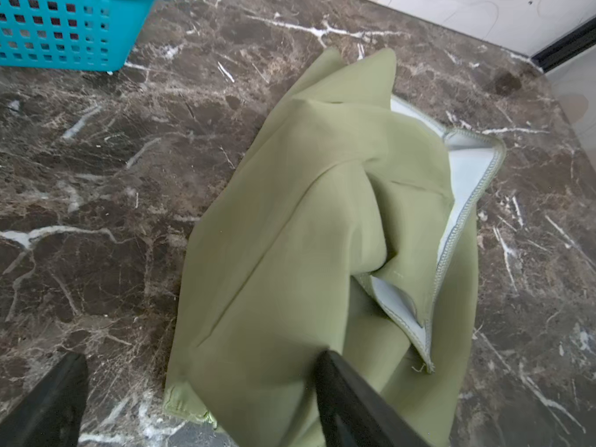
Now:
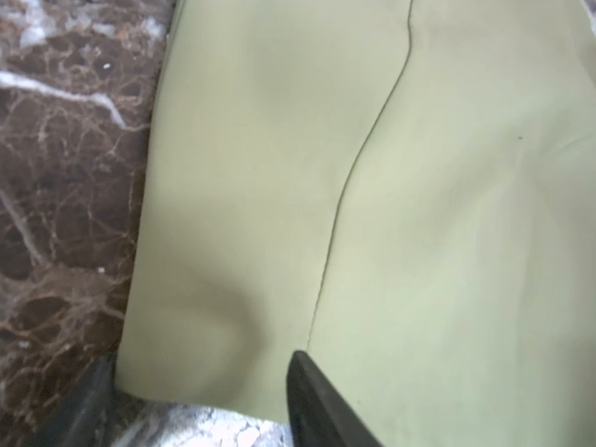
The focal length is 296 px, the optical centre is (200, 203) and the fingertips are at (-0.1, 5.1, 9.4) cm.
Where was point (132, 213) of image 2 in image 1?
[121, 285]
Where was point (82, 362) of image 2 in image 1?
[97, 364]
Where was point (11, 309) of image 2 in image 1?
[64, 337]
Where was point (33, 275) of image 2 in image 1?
[73, 320]
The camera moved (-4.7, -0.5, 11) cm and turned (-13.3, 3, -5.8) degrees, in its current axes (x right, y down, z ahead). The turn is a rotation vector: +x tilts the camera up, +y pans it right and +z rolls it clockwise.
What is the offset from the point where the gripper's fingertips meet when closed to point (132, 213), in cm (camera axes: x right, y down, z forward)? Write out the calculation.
Match in image 1: (121, 285)
Lens distortion: small
Without the rotation = (121, 285) rotated by (13.3, -3, 5.8) degrees = (103, 206)
Disparity in x = 103 - 132 = -29 px
Pixels from centre = 103 - 200 = -97 px
Depth = (focal length × move right - pixels from centre × move ahead) / disparity = (296 × (-4.7) - (-97) × 11) / (-29) = (-1391.2 - (-1067)) / (-29) = -324.2 / (-29) = 11.2 cm
Right of the camera = (x - centre x) × depth / focal length = (132 - 200) × 11.2 / 296 = -2.6 cm
Down from the camera = (y - centre y) × depth / focal length = (213 - 203) × 11.2 / 296 = 0.4 cm
Offset = (right, down, depth) - fingertips = (-2.6, 0.4, 11.2) - (-0.1, 5.1, 9.4) = (-2.5, -4.7, 1.8) cm
If I closed now, would that point be between the fingertips? no
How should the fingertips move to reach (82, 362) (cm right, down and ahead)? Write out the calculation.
Match in image 1: (97, 364)
Lens distortion: small, but non-square pixels can throw off triangulation
Estimated depth ≈ 9.7 cm
Right of the camera ≈ -3.9 cm
Down from the camera ≈ 4.9 cm
Offset = (right, down, depth) - fingertips = (-3.9, 4.9, 9.7) - (-0.1, 5.1, 9.4) = (-3.8, -0.2, 0.3) cm
If I closed now, would that point be between the fingertips? maybe
